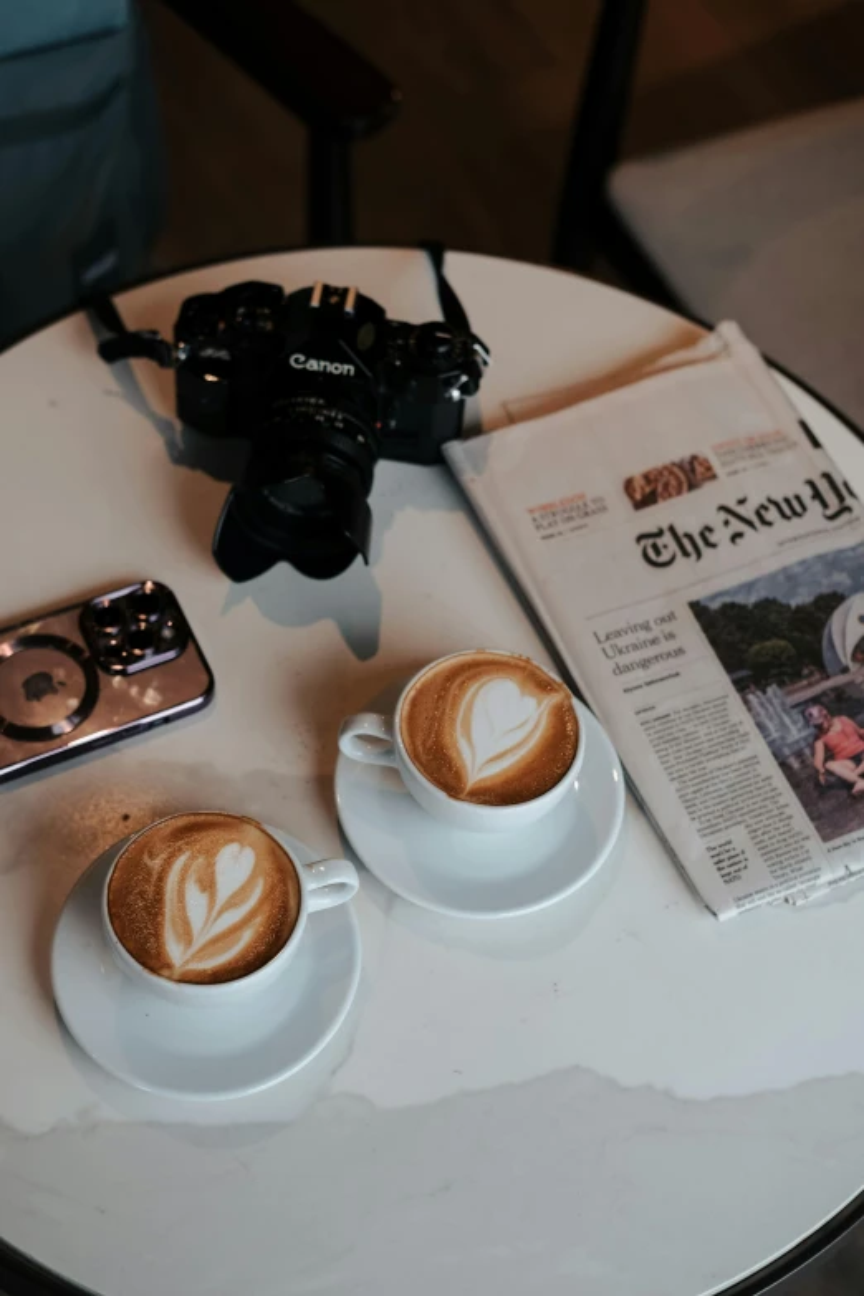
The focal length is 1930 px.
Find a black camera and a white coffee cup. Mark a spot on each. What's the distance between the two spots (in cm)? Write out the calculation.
Black camera: at (312, 409), depth ≈ 100.4 cm
White coffee cup: at (217, 993), depth ≈ 84.3 cm
Offset in the image plane ≈ 27.7 cm
Depth offset = 100.4 - 84.3 = 16.1 cm
Distance = sqrt(offset in the image plane^2 + depth offset^2) = sqrt(27.7^2 + 16.1^2) = 32.0 cm
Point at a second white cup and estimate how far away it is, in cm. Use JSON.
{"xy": [424, 792], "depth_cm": 91.7}
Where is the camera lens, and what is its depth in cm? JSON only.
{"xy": [302, 494], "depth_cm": 101.6}
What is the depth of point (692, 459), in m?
1.108
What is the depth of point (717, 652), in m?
1.035
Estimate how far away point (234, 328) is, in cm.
103.2
